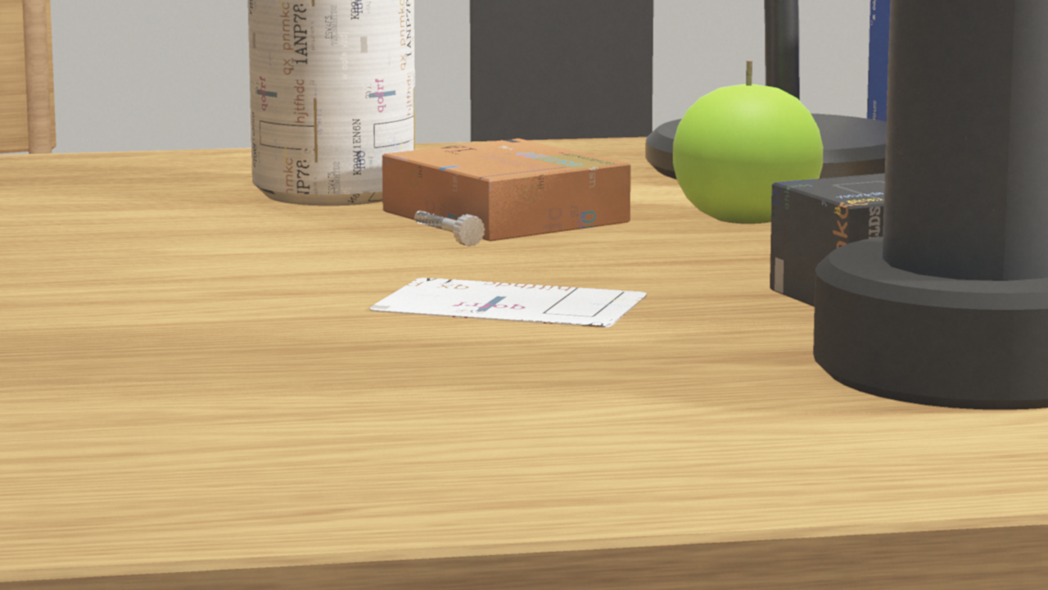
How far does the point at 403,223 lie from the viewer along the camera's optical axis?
39.72 inches

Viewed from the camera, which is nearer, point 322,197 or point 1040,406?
point 1040,406

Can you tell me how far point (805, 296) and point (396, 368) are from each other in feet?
0.539

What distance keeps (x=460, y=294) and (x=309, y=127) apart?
0.188 m

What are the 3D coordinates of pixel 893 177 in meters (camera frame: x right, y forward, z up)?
(0.112, 0.748, 0.035)

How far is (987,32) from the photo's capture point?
718 mm

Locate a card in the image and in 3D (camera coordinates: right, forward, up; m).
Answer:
(511, 302), at (-0.004, 0.860, -0.003)

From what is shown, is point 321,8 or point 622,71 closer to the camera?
point 321,8

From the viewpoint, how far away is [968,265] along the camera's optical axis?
733 millimetres

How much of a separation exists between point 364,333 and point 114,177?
0.332m

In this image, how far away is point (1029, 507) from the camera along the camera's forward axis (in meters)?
0.631

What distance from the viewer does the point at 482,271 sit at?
36.05 inches

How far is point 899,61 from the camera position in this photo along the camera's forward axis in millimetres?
738

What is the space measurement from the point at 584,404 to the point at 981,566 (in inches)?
5.87

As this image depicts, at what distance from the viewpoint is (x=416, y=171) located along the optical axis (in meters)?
1.007

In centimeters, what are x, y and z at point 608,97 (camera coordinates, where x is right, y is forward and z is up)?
(14.0, 409.9, 32.6)

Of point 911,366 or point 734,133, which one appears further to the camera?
point 734,133

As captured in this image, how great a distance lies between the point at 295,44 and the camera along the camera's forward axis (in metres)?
1.028
